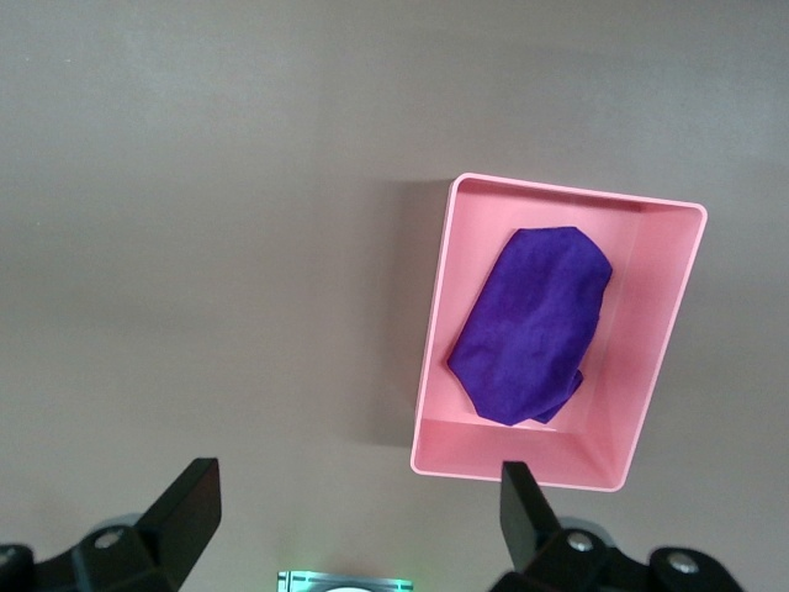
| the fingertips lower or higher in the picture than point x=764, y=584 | higher |
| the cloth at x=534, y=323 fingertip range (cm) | 43.8 |
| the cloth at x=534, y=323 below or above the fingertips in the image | above |
